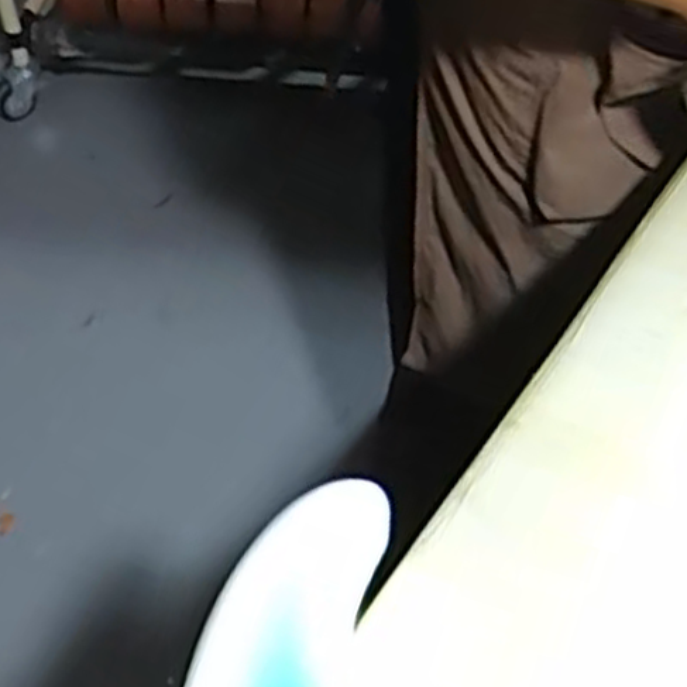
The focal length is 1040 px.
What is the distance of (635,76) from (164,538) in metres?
0.988

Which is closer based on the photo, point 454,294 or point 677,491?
point 677,491

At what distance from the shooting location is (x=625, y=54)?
2.026 ft

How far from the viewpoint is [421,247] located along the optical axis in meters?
0.879

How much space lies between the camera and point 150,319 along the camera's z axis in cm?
156.7

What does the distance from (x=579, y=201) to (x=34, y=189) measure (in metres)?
1.276

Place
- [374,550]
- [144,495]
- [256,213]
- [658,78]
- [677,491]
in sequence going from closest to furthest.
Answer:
[374,550], [677,491], [658,78], [144,495], [256,213]

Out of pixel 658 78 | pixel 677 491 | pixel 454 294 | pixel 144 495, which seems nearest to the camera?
pixel 677 491

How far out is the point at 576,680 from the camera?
44.4 cm

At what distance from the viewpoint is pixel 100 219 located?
1751 millimetres

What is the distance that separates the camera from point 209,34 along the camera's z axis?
1.668 meters

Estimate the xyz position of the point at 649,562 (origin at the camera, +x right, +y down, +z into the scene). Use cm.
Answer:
(13.7, 9.7, 48.7)

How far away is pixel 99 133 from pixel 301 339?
0.607 meters

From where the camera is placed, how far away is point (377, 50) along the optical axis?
1.605 m

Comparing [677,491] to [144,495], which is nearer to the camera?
[677,491]

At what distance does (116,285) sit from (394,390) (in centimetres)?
73.8

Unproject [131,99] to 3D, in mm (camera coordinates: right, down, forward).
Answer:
(-389, -448, 1859)

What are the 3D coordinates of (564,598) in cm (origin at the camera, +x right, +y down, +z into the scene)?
(9.6, 11.1, 47.3)

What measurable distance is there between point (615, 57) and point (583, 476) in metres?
0.262

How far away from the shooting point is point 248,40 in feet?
5.342

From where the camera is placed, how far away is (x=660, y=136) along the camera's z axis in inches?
28.47

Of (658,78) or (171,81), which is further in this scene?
(171,81)

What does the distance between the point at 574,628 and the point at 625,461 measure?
0.093m
